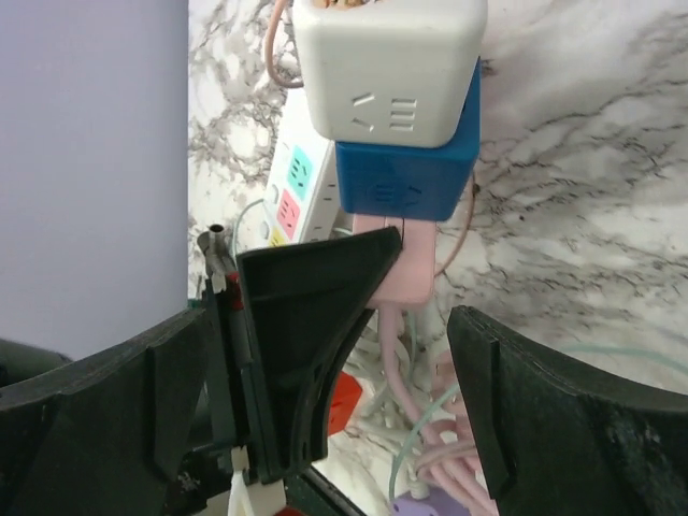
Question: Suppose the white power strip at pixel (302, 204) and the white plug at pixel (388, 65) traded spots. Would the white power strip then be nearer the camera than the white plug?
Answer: yes

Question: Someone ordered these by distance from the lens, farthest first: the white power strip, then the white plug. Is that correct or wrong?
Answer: correct

